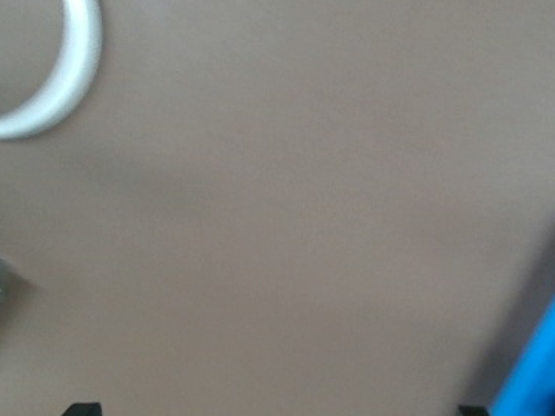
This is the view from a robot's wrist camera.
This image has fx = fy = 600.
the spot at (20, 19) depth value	438 millimetres.
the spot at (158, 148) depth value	442 millimetres.
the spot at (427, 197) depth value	422 millimetres.
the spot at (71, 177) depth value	455 millimetres.
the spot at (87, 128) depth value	446 millimetres.
